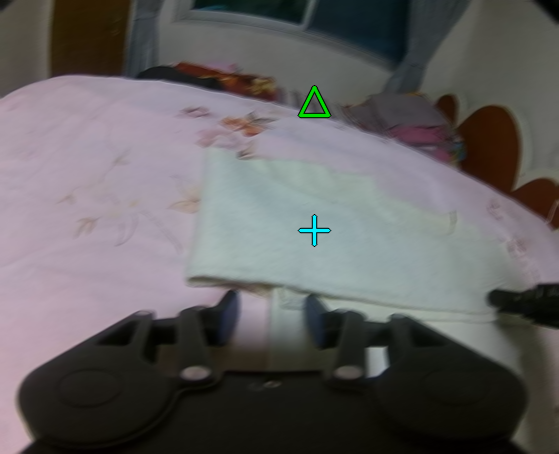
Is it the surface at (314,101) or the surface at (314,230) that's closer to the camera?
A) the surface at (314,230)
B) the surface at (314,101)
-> A
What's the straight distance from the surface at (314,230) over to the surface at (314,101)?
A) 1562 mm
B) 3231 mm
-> A
